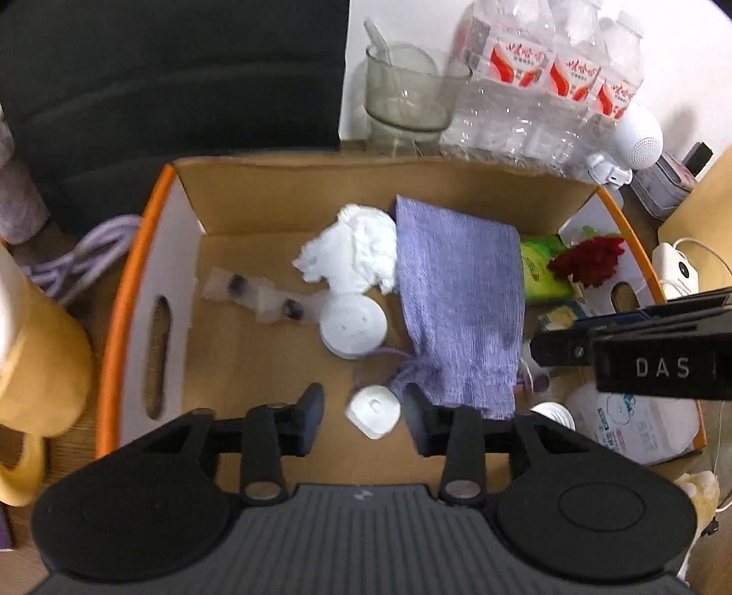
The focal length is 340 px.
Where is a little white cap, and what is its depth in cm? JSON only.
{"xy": [374, 411], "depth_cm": 18.0}
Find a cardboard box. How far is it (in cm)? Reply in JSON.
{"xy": [137, 292], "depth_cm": 13.7}
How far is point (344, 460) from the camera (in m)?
0.173
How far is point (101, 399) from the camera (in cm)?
10.5
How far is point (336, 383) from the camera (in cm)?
19.3
